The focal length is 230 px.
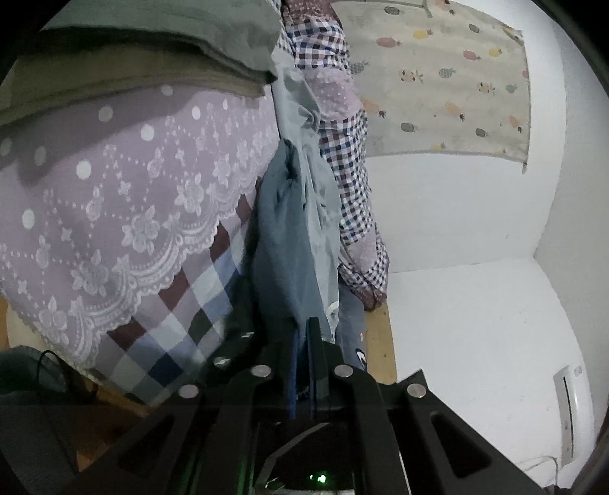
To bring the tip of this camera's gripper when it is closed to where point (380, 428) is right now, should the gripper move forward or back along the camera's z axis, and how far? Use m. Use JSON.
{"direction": "back", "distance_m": 0.080}

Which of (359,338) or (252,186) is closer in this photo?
(252,186)

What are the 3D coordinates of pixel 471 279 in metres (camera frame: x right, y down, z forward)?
(1.571, 0.151, 1.724)

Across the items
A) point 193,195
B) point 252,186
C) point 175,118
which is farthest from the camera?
point 252,186

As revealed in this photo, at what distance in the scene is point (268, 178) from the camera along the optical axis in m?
0.262

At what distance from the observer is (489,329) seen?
133.7cm

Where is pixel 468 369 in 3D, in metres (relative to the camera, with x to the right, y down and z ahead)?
(1.172, 0.738, 1.188)

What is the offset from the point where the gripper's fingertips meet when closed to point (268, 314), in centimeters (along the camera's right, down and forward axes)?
(-2.4, 0.5, 4.6)

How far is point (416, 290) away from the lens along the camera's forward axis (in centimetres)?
179.9

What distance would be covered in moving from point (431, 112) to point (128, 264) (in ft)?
5.473

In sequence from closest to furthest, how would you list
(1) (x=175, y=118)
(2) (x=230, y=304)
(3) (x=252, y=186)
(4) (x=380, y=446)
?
(4) (x=380, y=446) < (1) (x=175, y=118) < (2) (x=230, y=304) < (3) (x=252, y=186)

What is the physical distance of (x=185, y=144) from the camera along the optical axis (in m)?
0.135

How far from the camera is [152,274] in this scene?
0.429ft

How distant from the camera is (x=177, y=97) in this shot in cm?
11.3

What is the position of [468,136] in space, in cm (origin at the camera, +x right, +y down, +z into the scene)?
(117.1, -87.8, 112.4)

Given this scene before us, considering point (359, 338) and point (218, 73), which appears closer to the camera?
point (218, 73)

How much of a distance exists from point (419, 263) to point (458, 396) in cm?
120.3

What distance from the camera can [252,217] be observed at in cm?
23.1

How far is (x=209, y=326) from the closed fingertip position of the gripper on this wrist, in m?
0.083

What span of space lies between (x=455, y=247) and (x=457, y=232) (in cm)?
16.1

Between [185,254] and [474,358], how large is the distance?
184.8 cm

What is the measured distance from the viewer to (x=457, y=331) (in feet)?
4.685

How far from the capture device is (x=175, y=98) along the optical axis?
0.368ft

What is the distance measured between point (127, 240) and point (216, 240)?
76mm

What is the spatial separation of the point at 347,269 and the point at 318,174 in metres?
0.765

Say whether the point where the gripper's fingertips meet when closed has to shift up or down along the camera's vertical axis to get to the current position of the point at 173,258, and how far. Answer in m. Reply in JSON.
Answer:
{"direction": "up", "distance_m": 0.038}

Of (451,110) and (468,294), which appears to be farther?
(468,294)
